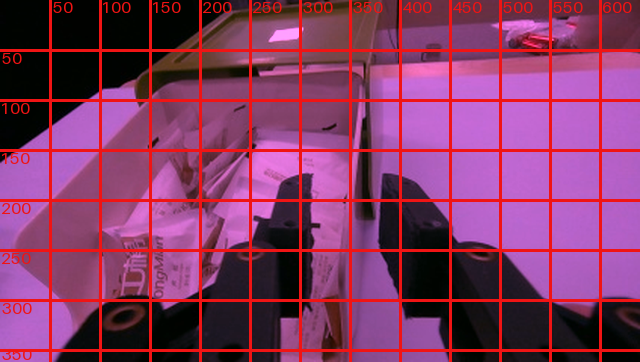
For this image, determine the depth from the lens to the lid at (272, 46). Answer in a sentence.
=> The lid at (272, 46) sits about 21 centimetres away.
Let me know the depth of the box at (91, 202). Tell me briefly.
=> Depth: 16 centimetres.
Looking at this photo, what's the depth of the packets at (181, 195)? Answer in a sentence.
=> It's roughly 20 centimetres from the lens.
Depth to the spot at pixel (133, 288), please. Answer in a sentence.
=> Its depth is about 16 centimetres.
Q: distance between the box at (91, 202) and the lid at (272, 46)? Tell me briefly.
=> Best guess: 14 centimetres.
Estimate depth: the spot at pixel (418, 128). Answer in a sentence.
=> The camera is 34 centimetres from the spot at pixel (418, 128).
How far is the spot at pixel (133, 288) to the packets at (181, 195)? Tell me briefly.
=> Looks like 6 centimetres.
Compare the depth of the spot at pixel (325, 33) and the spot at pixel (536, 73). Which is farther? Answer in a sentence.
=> That would be the spot at pixel (536, 73).
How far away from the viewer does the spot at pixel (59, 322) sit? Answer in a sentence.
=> The spot at pixel (59, 322) sits about 23 centimetres away.
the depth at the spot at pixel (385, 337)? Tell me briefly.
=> 19 centimetres, roughly.
